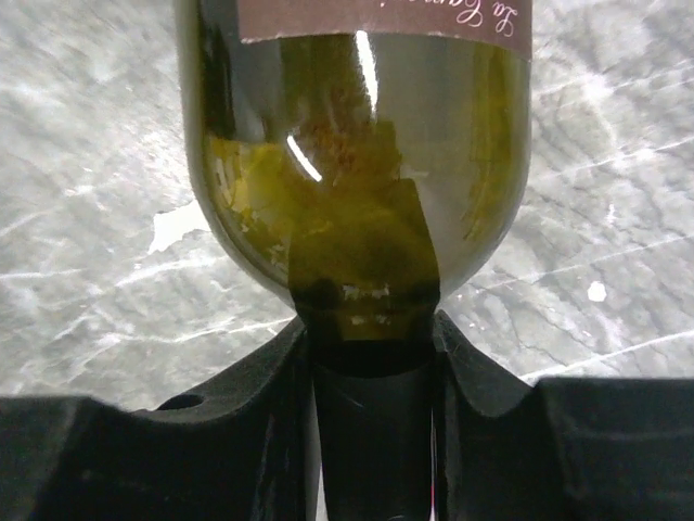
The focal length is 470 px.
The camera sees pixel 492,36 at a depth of 3.4 inches.
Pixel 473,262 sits 4.0 inches from the camera.
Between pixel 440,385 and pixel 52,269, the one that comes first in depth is pixel 440,385.
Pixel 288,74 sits 3.3 inches from the camera.
